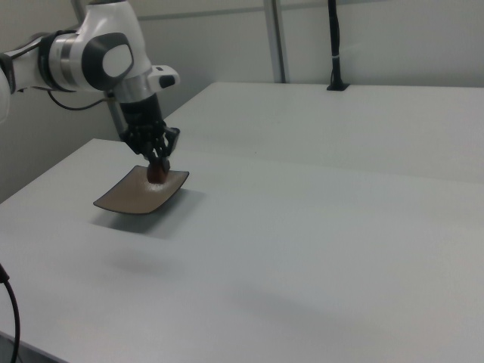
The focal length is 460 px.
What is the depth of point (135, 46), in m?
0.831
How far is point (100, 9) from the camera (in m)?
0.779
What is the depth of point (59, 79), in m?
0.776
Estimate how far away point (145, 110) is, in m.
0.897
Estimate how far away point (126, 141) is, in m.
0.980
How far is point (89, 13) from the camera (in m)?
0.783
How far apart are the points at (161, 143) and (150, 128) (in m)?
0.043
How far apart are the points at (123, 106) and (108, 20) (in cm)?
17.3
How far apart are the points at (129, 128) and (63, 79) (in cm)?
20.4
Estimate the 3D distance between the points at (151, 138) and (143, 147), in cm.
3.6
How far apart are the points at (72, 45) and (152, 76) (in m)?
0.164
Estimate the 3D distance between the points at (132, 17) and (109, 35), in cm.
7.1
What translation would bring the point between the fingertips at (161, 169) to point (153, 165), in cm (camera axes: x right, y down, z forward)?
-1.5, -0.8, -0.9
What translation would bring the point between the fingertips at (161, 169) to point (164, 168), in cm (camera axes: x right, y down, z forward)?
1.0, -0.1, -1.9
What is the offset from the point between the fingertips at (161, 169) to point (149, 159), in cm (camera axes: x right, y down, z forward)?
-2.2, -1.9, -2.1
